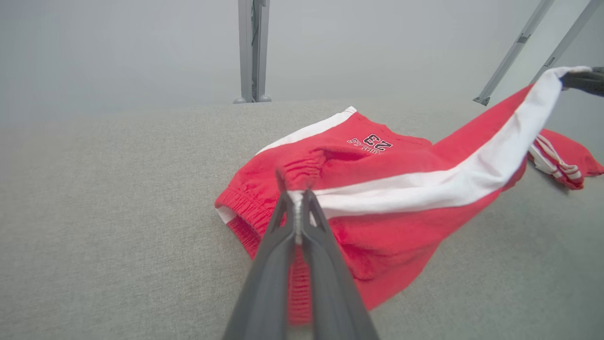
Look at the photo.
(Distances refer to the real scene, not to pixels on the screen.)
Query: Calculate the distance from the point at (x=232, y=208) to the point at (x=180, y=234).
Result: 5.4 centimeters
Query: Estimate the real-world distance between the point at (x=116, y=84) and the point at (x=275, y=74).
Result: 39.1 centimeters
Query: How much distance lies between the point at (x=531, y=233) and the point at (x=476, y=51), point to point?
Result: 83.8 centimeters
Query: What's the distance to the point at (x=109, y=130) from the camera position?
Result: 29.5 centimeters
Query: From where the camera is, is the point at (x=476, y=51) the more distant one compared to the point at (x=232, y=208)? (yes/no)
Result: yes
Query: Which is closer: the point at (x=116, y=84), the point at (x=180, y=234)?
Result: the point at (x=180, y=234)
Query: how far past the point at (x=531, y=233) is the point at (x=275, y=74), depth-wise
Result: 39.5 centimeters
